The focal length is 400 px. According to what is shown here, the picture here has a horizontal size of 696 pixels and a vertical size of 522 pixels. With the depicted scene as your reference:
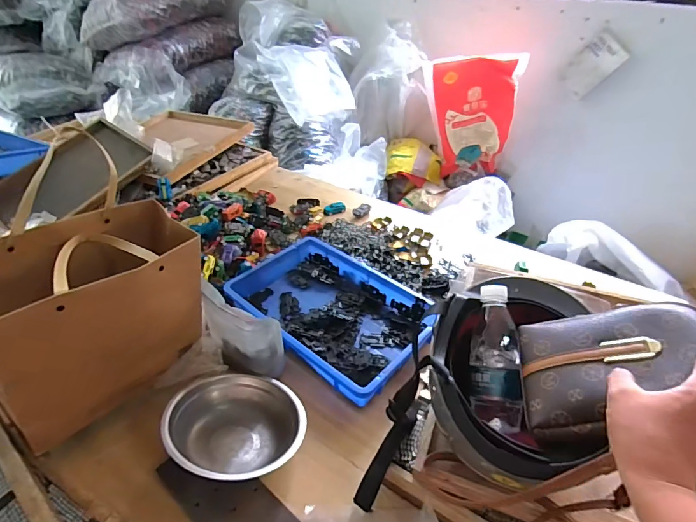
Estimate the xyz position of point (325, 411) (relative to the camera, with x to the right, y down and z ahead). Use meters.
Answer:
(-0.036, 0.240, 0.630)

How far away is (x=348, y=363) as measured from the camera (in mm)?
693

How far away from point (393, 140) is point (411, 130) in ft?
0.405

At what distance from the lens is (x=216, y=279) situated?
2.685ft

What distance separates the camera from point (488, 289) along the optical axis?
1.725 ft

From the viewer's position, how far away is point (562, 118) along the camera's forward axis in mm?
1999

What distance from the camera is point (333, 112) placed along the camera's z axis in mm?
2100

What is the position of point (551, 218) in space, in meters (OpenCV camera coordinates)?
(1.128, -0.235, 2.222)

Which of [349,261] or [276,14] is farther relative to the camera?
[276,14]

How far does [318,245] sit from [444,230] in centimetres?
36.2

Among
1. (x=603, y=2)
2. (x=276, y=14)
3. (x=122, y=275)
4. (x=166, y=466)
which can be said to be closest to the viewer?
(x=122, y=275)

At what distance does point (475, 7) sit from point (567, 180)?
0.994m

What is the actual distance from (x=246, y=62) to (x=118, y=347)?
6.556 feet

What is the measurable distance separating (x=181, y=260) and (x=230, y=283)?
0.254 m

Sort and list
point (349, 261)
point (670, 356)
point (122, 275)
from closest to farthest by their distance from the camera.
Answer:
point (670, 356), point (122, 275), point (349, 261)

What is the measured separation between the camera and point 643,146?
1.935m

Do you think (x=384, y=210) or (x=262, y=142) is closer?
(x=384, y=210)

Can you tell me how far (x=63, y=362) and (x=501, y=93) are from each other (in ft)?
6.601

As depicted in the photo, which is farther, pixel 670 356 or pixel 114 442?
pixel 114 442

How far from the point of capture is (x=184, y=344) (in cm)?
63.9

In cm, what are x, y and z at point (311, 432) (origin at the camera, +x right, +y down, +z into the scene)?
(-5.5, 26.0, 59.7)

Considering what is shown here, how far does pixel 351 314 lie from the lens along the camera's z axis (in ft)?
2.541

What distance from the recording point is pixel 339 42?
227.7 centimetres
